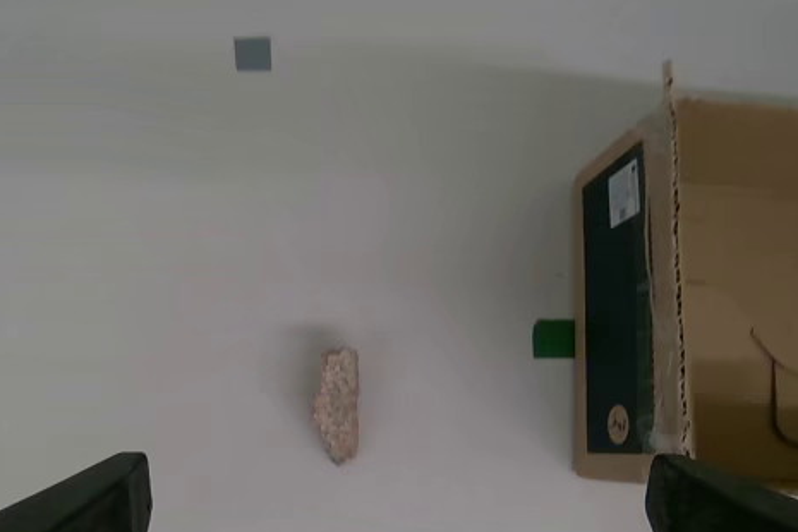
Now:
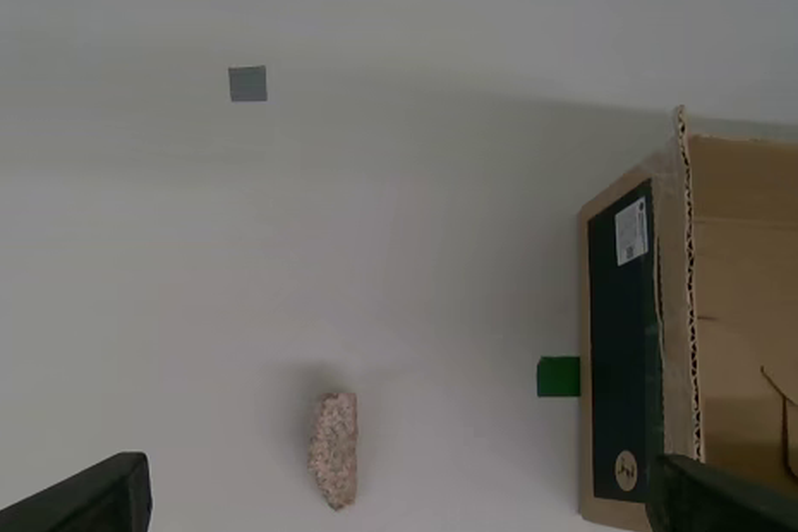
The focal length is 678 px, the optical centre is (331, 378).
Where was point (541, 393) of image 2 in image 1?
[536, 355]
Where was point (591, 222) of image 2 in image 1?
[585, 188]
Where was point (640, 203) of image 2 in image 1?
[633, 165]
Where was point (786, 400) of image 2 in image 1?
[775, 363]
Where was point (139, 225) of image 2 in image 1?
[148, 191]
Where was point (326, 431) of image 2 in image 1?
[329, 386]
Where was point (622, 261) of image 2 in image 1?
[614, 223]
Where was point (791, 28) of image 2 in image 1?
[783, 3]
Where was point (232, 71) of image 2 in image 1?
[237, 39]
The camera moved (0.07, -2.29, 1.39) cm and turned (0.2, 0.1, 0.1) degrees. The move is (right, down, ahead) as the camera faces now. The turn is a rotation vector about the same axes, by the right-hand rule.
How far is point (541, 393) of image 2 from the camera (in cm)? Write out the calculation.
Same point in image 1: (536, 355)
Lens distortion: small
Without the rotation = (536, 355) rotated by (-0.2, -0.1, -0.1) degrees = (535, 357)
Parallax in y = 357 - 393 = -36 px
Pixels from centre = 357 - 378 = -21 px
Depth = (focal length * move down - pixels from centre * move ahead) / parallax = (678 * (-2.29) - (-21) * 1.39) / (-36) = (-1552.62 - (-29.19)) / (-36) = -1523.43 / (-36) = 42.3 cm
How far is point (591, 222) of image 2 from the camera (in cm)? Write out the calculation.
Same point in image 1: (585, 188)
Lens distortion: small
Without the rotation = (585, 188) rotated by (-0.2, -0.1, -0.1) degrees = (583, 190)
Parallax in y = 190 - 222 = -32 px
Pixels from centre = 190 - 378 = -188 px
Depth = (focal length * move down - pixels from centre * move ahead) / parallax = (678 * (-2.29) - (-188) * 1.39) / (-32) = (-1552.62 - (-261.32)) / (-32) = -1291.3 / (-32) = 40.4 cm
